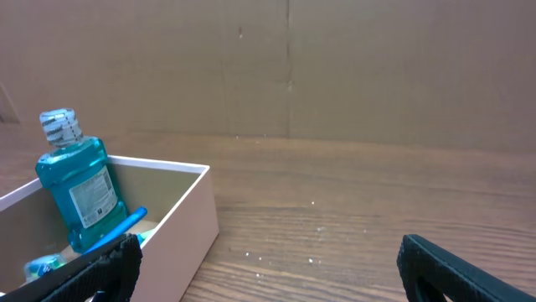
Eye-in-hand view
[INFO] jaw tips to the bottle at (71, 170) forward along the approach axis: 181 mm.
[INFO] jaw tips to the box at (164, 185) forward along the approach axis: 224 mm.
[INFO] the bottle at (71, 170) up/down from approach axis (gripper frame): Down by 70 mm.
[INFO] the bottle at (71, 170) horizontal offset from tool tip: Left by 210 mm.
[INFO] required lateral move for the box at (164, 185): Left.
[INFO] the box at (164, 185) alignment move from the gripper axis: Left by 131 mm, down by 114 mm.
